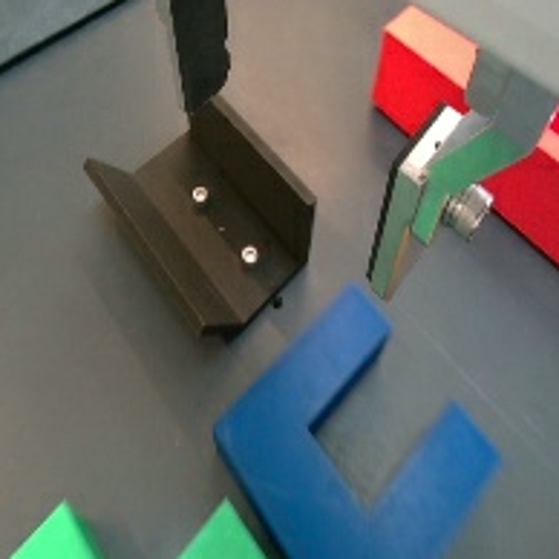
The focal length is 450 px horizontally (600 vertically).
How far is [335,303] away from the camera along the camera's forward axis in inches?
9.82

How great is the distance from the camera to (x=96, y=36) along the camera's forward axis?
380 millimetres

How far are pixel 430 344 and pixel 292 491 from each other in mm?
117

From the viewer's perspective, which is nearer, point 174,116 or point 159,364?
point 159,364

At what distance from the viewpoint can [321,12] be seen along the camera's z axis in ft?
1.333

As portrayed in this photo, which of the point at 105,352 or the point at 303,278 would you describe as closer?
the point at 105,352

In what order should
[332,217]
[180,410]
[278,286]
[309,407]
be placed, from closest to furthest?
[309,407] < [180,410] < [278,286] < [332,217]

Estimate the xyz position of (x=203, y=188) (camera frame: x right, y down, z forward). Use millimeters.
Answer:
(-51, -46, 300)

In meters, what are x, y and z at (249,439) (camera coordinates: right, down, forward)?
(-0.015, 0.057, 0.217)

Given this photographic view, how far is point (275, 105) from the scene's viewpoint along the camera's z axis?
0.354 m

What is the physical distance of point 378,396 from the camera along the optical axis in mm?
261

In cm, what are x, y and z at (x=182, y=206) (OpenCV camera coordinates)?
(-6.5, -3.7, 30.1)

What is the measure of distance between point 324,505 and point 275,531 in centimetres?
2.4

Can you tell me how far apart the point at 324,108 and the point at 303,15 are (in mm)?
92

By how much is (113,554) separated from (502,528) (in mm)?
196

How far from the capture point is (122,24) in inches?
15.29

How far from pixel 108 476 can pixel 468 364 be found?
0.687 ft

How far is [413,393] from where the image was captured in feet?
0.860

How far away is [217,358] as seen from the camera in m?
0.265

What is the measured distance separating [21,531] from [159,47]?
0.957 feet

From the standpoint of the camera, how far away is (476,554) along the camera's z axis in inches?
9.03

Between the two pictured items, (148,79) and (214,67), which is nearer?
(214,67)

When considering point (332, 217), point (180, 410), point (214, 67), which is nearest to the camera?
point (214, 67)
